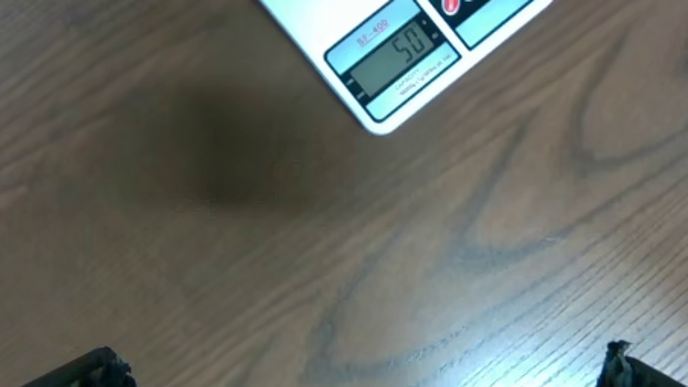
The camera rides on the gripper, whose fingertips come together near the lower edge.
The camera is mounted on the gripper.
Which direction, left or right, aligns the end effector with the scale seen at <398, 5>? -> Right, as far as I can tell.
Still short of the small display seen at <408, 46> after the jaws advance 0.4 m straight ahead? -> no
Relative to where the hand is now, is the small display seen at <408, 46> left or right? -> Easy: right.
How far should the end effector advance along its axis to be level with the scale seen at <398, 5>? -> 25.8 cm from the fingertips.
